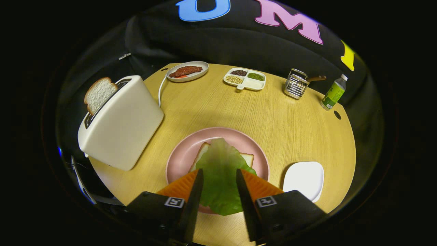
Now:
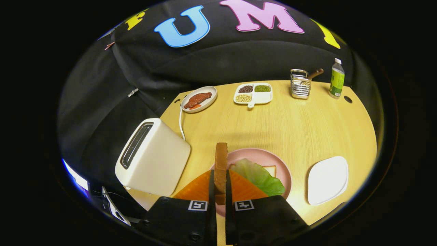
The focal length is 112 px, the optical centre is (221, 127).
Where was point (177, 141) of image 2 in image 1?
[149, 105]
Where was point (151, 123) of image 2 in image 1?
[129, 80]
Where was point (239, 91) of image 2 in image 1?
[232, 73]
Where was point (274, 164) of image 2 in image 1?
[252, 153]
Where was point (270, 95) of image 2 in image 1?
[262, 84]
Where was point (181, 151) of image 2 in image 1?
[152, 117]
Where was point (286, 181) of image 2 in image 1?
[262, 175]
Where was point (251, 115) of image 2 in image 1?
[237, 98]
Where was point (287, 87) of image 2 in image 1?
[281, 83]
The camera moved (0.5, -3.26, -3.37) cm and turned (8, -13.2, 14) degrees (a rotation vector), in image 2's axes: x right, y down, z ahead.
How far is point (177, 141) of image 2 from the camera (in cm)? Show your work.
In image 1: (149, 105)
Lens distortion: too large to triangulate
Depth by eye: about 27.9 cm
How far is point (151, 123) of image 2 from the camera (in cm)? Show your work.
In image 1: (129, 80)
Lens distortion: too large to triangulate
Depth by eye: about 23.9 cm
